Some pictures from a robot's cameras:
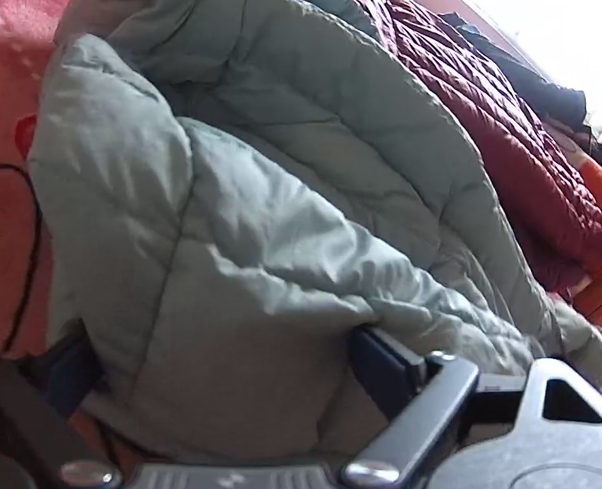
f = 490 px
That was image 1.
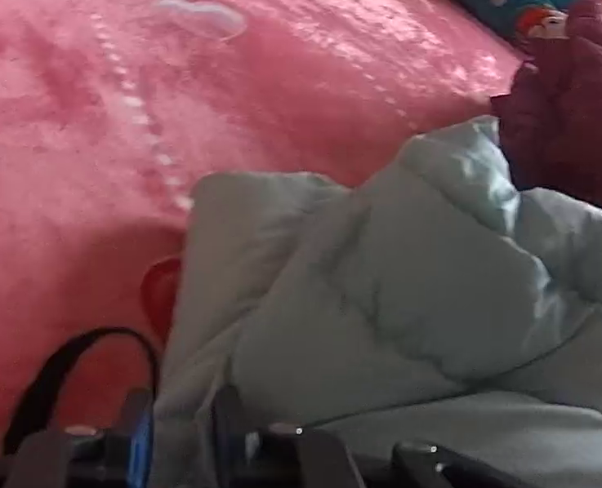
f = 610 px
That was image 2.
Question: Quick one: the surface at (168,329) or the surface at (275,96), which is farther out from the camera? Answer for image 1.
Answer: The surface at (275,96) is deeper.

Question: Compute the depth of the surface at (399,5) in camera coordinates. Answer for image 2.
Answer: Approximately 755 mm.

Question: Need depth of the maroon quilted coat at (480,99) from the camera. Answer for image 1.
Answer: Roughly 455 mm.

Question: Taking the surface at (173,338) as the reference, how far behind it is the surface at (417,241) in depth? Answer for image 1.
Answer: Estimated 118 mm.

